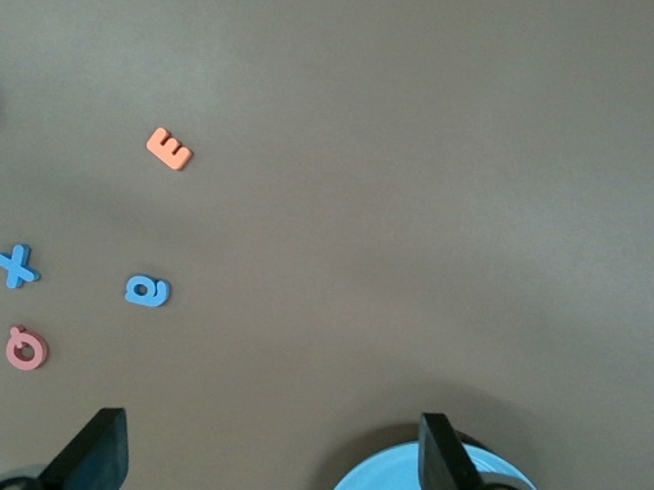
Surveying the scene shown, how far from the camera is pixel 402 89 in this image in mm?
385

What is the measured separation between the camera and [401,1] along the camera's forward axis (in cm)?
37.6

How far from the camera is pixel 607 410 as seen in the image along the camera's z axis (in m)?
0.421

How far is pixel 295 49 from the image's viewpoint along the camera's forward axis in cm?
38.1

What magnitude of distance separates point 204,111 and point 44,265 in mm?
186

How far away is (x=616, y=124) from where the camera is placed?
15.30 inches

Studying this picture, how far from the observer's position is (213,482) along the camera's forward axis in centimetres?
43.1

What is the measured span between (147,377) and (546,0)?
434 millimetres

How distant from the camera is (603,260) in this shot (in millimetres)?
403

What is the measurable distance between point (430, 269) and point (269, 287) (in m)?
0.131

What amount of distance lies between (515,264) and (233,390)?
0.254m

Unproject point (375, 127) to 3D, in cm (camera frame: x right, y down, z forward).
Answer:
(3.7, -9.1, 38.9)

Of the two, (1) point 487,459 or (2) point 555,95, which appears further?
(1) point 487,459

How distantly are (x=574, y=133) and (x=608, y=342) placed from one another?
0.172m

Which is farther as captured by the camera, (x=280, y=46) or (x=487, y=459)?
(x=487, y=459)

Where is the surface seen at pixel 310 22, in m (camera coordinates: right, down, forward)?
(-0.013, -0.169, 0.379)

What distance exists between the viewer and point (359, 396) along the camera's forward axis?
0.420 metres

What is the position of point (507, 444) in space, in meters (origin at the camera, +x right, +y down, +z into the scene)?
(0.152, 0.169, 0.425)

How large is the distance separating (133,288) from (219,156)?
128 mm

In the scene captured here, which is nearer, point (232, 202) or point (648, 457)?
point (232, 202)

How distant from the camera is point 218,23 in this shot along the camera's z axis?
1.242ft
